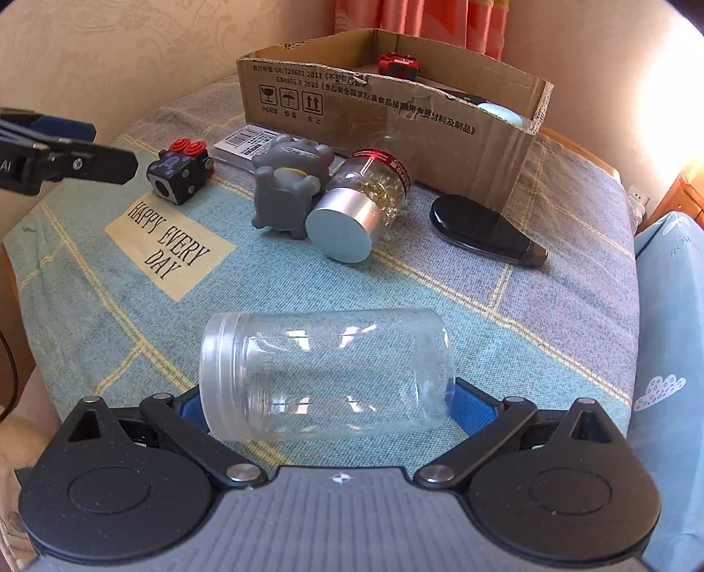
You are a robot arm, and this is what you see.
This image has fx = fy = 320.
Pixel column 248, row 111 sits 26 cm from the camera.
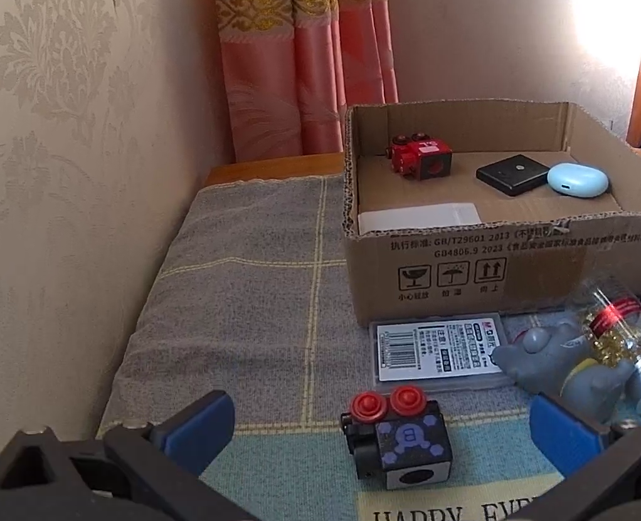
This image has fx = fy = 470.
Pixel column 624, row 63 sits 100 cm from the camera.
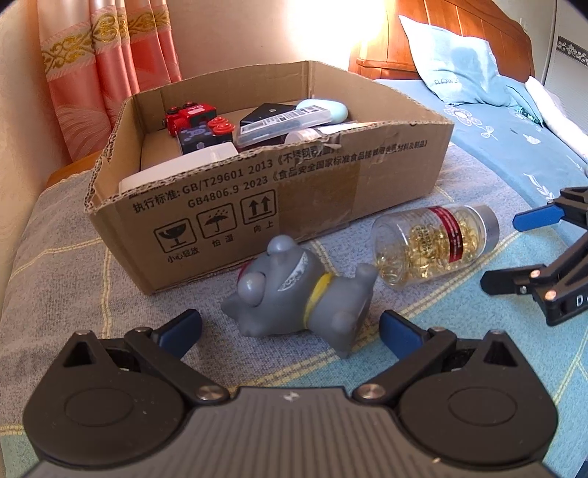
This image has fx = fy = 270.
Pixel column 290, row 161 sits 14 cm from the camera.
